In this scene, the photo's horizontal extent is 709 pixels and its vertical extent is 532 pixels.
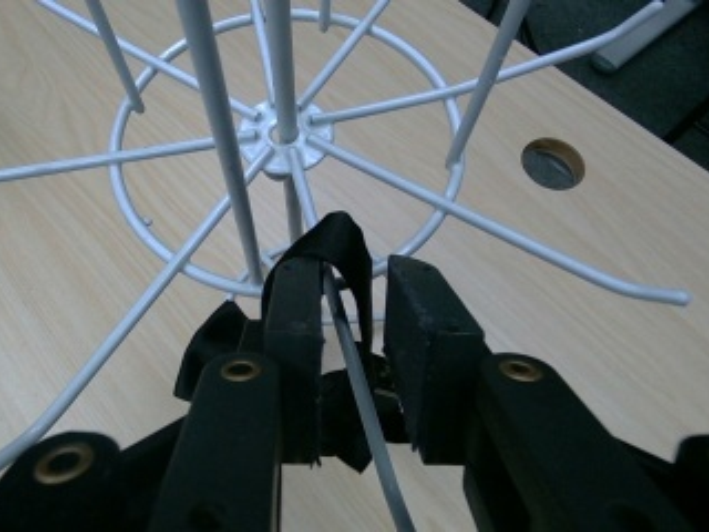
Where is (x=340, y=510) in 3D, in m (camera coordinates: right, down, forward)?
(-0.009, 0.143, 0.281)

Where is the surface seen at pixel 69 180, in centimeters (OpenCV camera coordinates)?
(-22.1, -6.6, 35.4)

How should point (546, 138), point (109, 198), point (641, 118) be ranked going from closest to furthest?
point (109, 198) → point (546, 138) → point (641, 118)

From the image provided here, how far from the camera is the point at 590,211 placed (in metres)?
0.376

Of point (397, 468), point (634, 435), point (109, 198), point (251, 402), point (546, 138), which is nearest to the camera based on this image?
point (251, 402)

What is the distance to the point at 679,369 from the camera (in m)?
0.333

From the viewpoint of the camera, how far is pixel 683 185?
392 millimetres

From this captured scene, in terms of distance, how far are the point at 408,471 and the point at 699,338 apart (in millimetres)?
217

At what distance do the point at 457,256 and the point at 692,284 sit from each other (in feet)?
0.538

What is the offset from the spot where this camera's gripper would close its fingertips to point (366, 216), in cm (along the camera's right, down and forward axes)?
(0.9, -4.3, 24.8)

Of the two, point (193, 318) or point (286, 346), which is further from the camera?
point (193, 318)

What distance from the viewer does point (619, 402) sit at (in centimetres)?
32.1

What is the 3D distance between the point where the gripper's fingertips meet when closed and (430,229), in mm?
26

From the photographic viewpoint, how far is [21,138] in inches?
14.43

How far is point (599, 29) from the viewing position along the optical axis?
4.408 feet

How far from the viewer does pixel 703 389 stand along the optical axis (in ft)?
1.079

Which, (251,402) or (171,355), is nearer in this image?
(251,402)

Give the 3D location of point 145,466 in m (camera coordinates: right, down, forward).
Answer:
(-0.029, 0.028, 0.064)

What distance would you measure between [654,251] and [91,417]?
0.403 m

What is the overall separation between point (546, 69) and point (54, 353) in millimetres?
449

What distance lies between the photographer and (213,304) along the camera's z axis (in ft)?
1.062

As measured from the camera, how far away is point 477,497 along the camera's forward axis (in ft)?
0.249

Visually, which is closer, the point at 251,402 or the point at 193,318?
the point at 251,402

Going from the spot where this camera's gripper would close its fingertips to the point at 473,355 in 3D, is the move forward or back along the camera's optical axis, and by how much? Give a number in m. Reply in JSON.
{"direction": "back", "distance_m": 0.036}

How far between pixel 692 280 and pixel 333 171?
0.876ft

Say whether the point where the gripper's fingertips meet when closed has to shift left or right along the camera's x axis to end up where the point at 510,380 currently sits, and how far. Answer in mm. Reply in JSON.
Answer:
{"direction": "right", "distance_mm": 23}

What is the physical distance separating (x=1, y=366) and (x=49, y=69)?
26.0 centimetres
